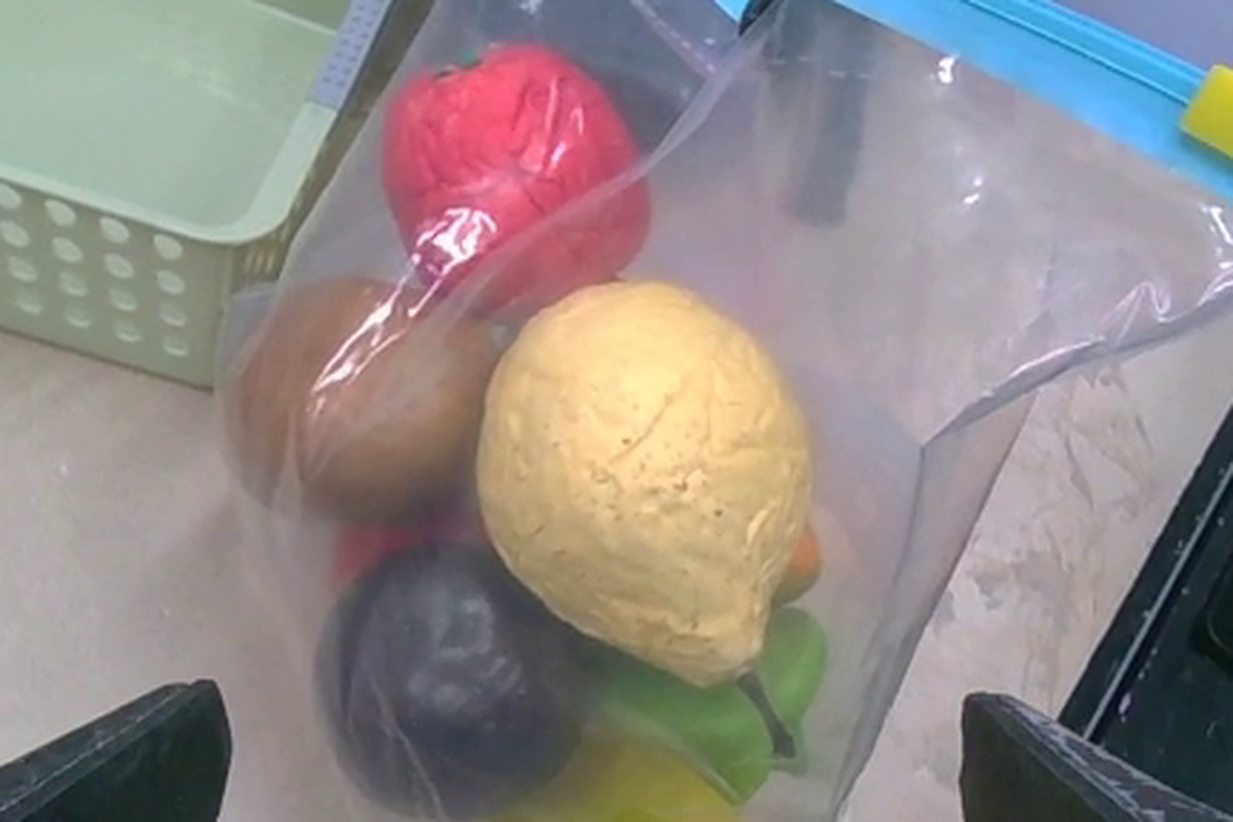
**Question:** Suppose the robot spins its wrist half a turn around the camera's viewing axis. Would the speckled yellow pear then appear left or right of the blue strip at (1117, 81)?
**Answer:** right

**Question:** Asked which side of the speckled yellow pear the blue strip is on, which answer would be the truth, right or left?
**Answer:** right

